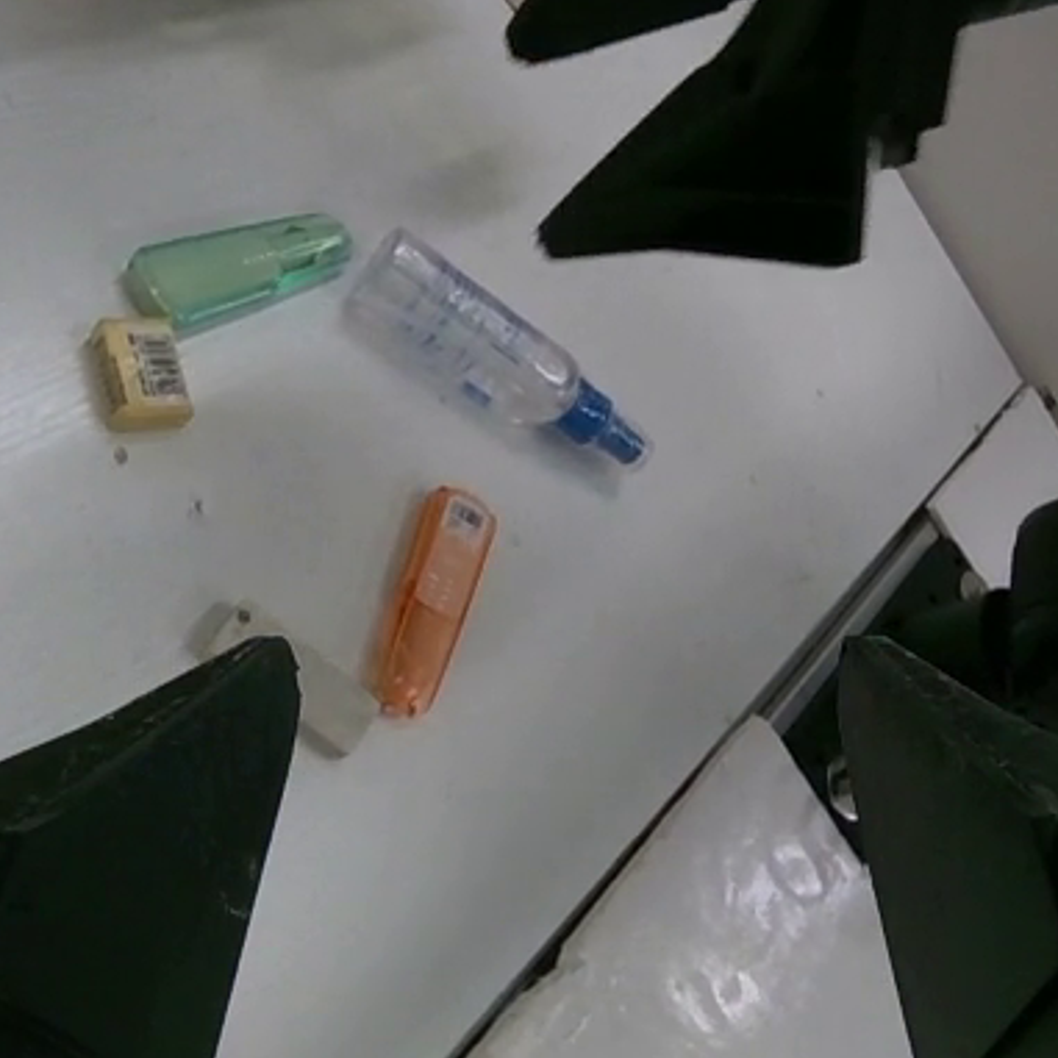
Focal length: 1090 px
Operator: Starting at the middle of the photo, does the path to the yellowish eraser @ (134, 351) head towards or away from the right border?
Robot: away from
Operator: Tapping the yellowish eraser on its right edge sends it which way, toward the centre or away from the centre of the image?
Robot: away from the centre
